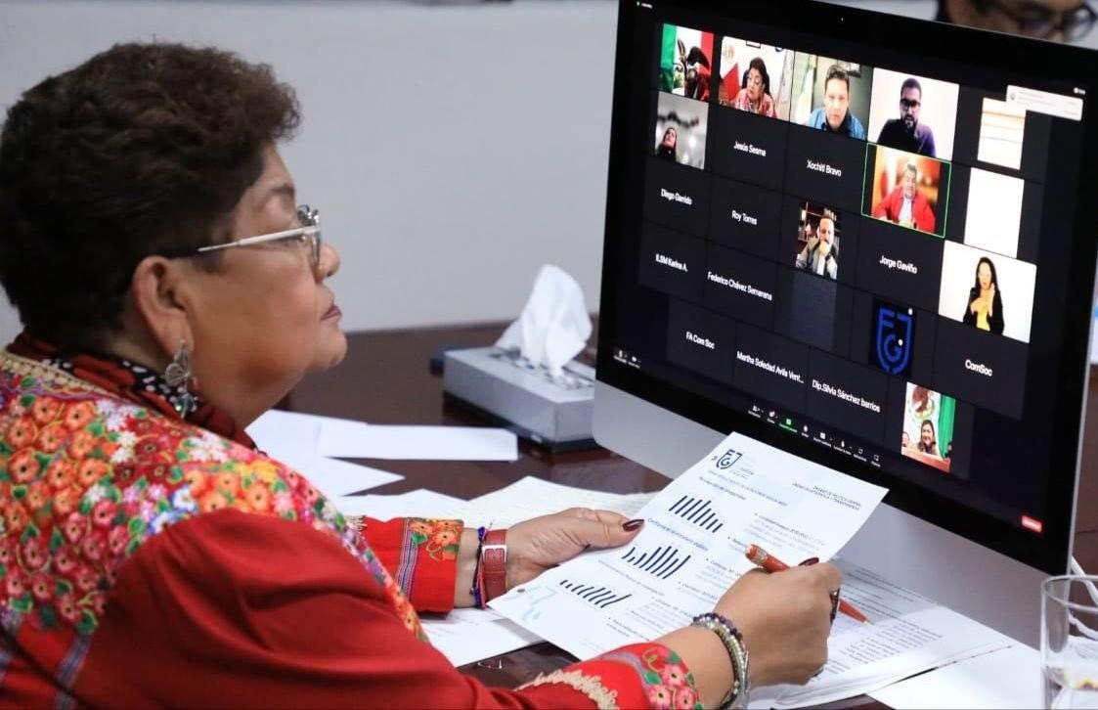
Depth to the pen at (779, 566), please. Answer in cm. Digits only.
177.6
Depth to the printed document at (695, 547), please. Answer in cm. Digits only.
187.4
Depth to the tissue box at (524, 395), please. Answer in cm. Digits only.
226.1
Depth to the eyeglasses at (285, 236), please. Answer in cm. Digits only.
165.1
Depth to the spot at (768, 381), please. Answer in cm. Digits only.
190.2
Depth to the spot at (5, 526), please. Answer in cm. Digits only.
157.5
